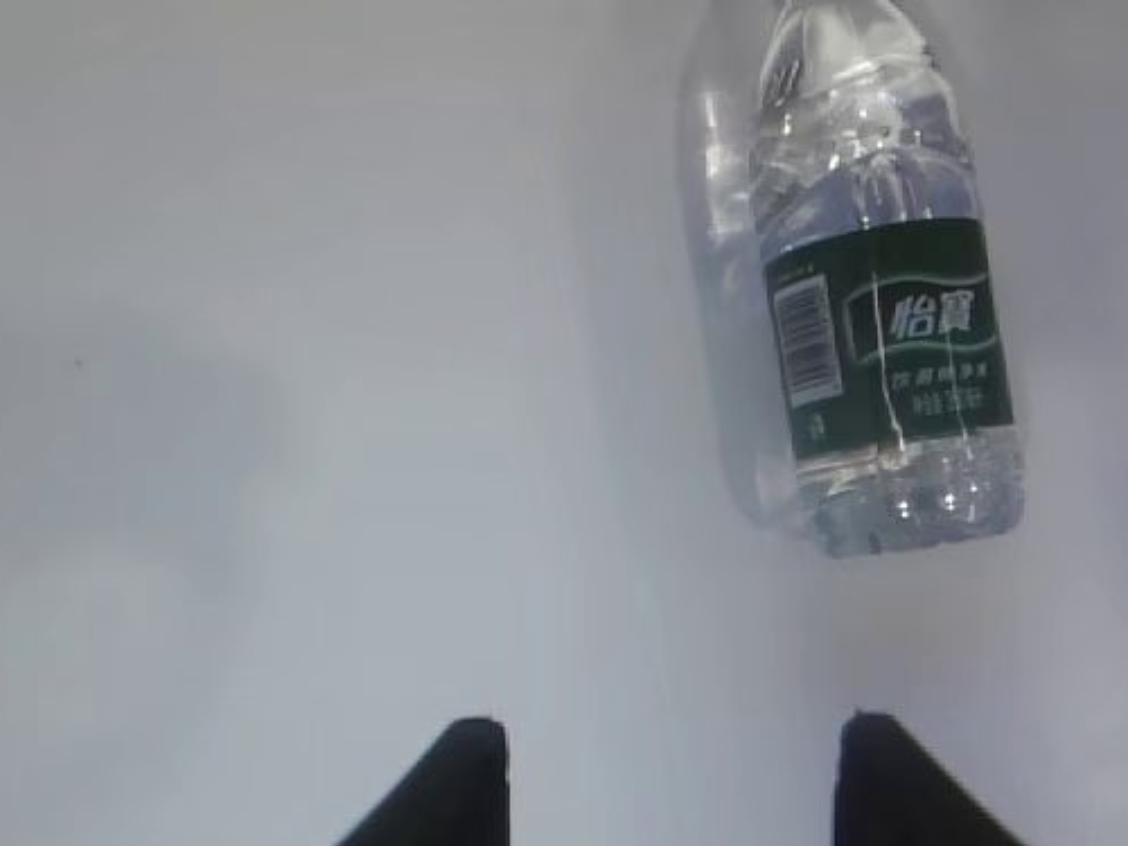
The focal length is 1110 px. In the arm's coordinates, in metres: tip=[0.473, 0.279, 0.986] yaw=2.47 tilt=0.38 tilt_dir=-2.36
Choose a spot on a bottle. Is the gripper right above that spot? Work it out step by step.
Bottle: pixel (865, 192)
Going straight down, the gripper lands at: (629, 617)
Gap right in the image ≈ 0.057 m
Gap up in the image ≈ 0.112 m
Image right, in the arm's axes = (cos(yaw), sin(yaw)) = (cos(2.47), sin(2.47)) = (-0.783, 0.622)
Image up, in the arm's axes = (-sin(yaw), cos(yaw)) = (-0.622, -0.783)
Move = gap right × image right + gap up × image up = 0.057 × (-0.783, 0.622) + 0.112 × (-0.622, -0.783) = (-0.114, -0.052) m
Target = tip + move = (0.473, 0.279) + (-0.114, -0.052) = (0.359, 0.227) m
Length of the move = √((-0.114)² + (-0.052)²) = 0.125 m
Lined up (within 0.02 m)? 0.125 ≥ 0.02, so no
